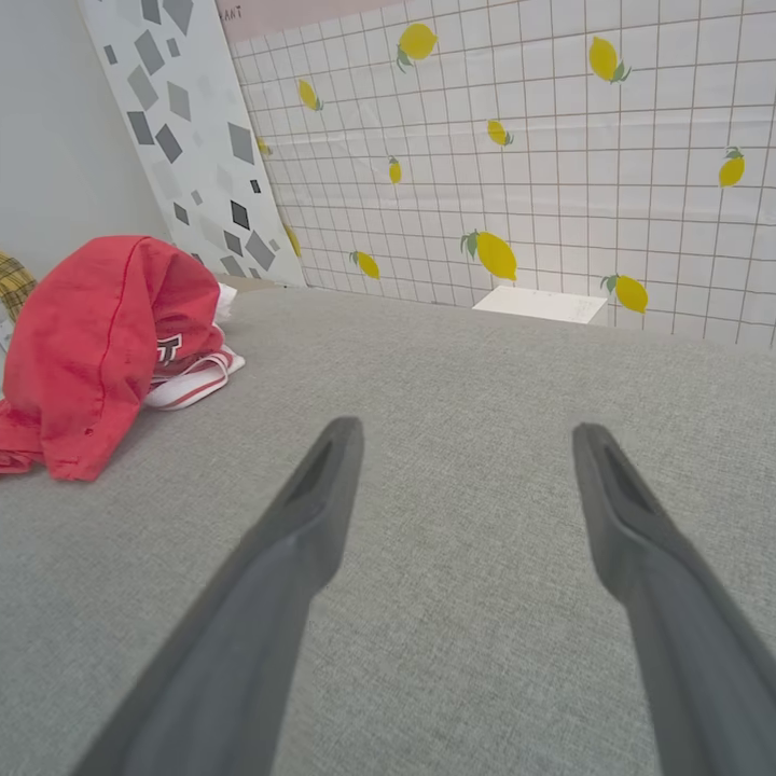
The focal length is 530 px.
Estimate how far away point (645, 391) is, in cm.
31.6
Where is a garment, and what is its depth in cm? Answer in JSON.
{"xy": [92, 346], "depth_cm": 33.6}
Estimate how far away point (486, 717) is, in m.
0.18
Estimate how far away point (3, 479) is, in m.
0.35
